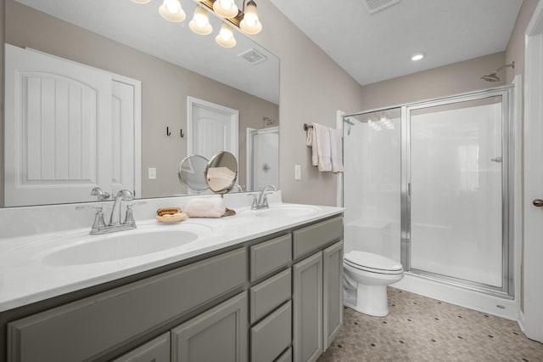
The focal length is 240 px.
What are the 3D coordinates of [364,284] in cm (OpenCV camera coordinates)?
(73, 81, 190)

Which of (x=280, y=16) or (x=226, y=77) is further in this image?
(x=280, y=16)

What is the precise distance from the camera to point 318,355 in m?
1.32

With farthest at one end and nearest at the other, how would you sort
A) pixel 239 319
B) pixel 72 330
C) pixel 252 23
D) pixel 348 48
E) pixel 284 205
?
pixel 348 48 → pixel 284 205 → pixel 252 23 → pixel 239 319 → pixel 72 330

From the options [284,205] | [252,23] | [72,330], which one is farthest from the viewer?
[284,205]

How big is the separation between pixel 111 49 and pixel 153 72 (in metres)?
0.19

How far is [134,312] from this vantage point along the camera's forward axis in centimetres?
57

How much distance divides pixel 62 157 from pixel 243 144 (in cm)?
98

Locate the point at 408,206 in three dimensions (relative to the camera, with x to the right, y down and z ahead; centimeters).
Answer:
(142, 26, 249)

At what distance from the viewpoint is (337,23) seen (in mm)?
2061

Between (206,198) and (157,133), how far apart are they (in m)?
0.41

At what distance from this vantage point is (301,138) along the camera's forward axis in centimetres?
215

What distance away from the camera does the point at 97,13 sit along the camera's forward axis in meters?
1.01

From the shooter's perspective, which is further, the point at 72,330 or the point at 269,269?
the point at 269,269

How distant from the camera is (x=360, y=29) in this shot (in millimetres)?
2137

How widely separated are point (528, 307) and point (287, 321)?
177 cm

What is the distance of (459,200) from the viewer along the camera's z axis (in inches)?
91.0

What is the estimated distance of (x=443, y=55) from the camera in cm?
256

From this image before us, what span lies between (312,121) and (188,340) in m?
2.02

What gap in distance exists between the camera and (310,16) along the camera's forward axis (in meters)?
1.98

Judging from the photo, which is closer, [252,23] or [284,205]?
[252,23]

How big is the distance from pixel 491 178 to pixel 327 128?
1.50m

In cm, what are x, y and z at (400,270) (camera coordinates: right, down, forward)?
(97, 67, 181)
